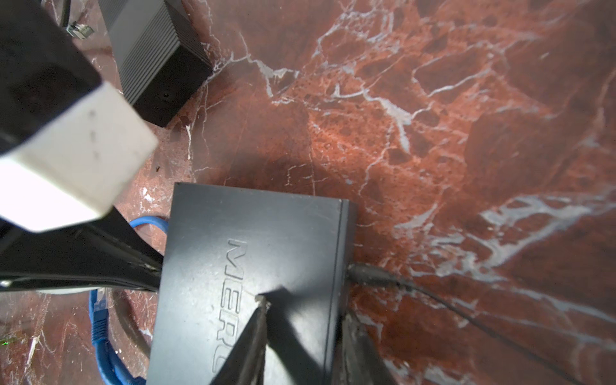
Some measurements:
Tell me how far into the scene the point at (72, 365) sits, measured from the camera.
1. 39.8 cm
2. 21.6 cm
2

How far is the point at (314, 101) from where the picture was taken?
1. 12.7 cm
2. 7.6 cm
1

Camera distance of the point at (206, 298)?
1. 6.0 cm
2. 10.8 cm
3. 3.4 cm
2

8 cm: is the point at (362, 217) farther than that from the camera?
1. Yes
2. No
1

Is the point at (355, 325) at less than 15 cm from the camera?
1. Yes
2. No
1

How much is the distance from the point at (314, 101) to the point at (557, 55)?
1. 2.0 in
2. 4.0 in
2

